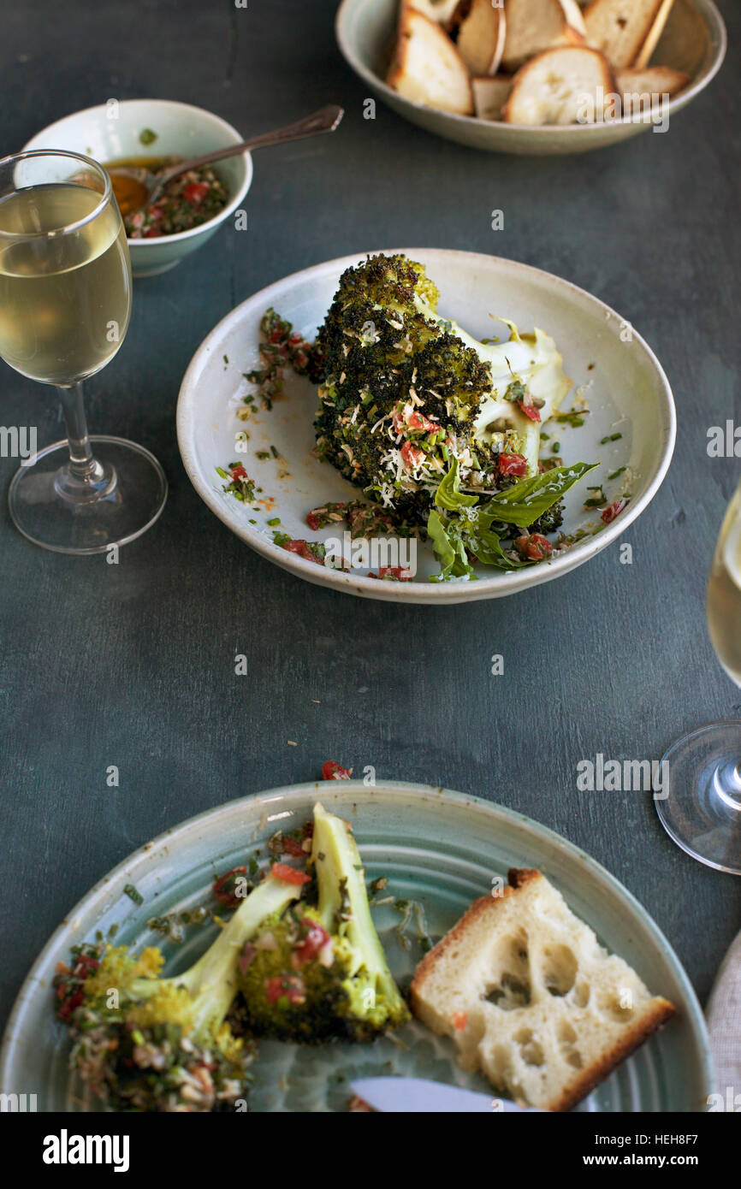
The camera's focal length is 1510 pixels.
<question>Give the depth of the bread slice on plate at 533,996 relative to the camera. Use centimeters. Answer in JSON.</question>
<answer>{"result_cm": 52.6}</answer>
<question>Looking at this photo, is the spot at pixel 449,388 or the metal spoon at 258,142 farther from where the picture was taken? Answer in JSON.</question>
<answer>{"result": "metal spoon at 258,142"}</answer>
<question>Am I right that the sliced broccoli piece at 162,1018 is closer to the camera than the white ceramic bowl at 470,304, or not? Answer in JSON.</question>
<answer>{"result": true}</answer>
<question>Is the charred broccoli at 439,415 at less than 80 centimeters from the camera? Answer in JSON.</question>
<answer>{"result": true}</answer>
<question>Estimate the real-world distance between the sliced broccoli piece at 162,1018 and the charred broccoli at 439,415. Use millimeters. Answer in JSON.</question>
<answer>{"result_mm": 280}</answer>
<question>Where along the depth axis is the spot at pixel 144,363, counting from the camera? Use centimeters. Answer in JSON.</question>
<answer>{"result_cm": 77.1}</answer>
